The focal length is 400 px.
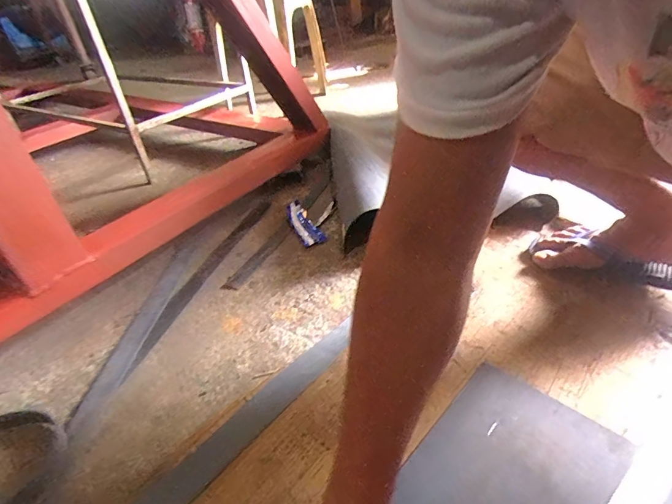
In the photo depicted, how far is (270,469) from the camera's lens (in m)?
0.451

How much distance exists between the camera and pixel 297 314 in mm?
684

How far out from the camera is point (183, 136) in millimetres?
1477

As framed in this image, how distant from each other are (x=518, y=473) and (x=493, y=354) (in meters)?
0.163

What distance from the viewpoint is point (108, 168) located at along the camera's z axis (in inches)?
52.00

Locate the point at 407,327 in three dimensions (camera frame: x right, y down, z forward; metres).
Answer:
(0.060, 0.064, 0.334)

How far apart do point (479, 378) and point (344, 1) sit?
256.5 cm

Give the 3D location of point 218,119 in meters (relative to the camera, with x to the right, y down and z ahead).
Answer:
(-0.398, -0.448, 1.344)

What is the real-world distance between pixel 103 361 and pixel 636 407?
0.763 meters

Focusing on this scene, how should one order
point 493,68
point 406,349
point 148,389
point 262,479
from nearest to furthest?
1. point 493,68
2. point 406,349
3. point 262,479
4. point 148,389

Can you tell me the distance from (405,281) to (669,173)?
405 millimetres

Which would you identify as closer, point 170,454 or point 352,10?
point 170,454

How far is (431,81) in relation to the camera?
235 millimetres

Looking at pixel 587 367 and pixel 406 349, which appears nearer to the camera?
pixel 406 349

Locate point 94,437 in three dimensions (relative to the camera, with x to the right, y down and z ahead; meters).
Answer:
(-0.324, 0.249, 0.531)

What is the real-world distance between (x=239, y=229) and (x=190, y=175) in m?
0.439

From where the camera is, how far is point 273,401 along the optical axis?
1.716 ft

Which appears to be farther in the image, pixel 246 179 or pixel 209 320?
pixel 246 179

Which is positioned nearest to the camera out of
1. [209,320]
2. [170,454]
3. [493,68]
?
[493,68]

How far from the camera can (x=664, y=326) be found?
0.573 metres

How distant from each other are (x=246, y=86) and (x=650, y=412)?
1371mm

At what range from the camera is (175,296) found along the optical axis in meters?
0.749

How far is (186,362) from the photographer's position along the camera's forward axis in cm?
62.0
